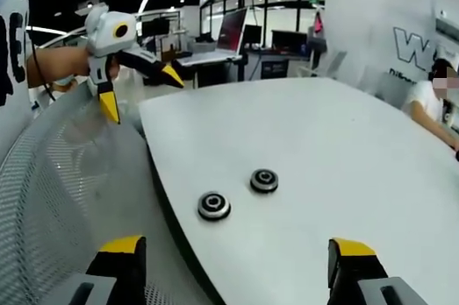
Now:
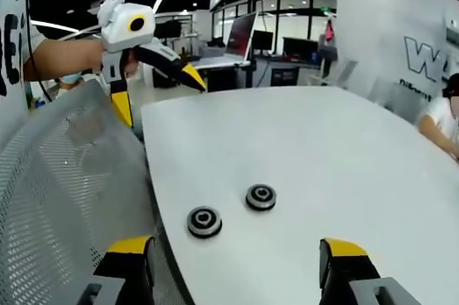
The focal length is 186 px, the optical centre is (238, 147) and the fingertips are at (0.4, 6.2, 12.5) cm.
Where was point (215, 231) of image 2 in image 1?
[224, 213]
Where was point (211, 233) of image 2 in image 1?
[221, 216]
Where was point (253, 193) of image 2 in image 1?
[257, 177]
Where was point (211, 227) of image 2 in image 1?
[220, 210]
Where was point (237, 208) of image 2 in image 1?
[242, 191]
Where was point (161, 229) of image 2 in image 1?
[171, 215]
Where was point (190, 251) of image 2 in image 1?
[203, 233]
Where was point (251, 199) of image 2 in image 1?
[255, 182]
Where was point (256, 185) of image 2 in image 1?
[259, 169]
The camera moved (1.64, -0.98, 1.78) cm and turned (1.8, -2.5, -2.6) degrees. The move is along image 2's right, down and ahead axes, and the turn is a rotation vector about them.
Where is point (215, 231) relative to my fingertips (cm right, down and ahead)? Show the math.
In image 1: (224, 213)
Lens distortion: too large to triangulate
Depth ≈ 20.3 cm
Right of the camera ≈ -2.7 cm
Down from the camera ≈ 9.9 cm
From the fingertips = (right, down, depth) − fingertips = (-2.7, 9.9, 20.3) − (0.4, 6.2, 12.5) = (-3.1, 3.7, 7.8) cm
Is that point where the fingertips would close? no
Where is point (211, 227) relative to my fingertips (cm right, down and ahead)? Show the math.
In image 1: (220, 210)
Lens distortion: too large to triangulate
Depth ≈ 20.3 cm
Right of the camera ≈ -3.2 cm
Down from the camera ≈ 9.4 cm
From the fingertips = (right, down, depth) − fingertips = (-3.2, 9.4, 20.3) − (0.4, 6.2, 12.5) = (-3.6, 3.2, 7.8) cm
Is that point where the fingertips would close? no
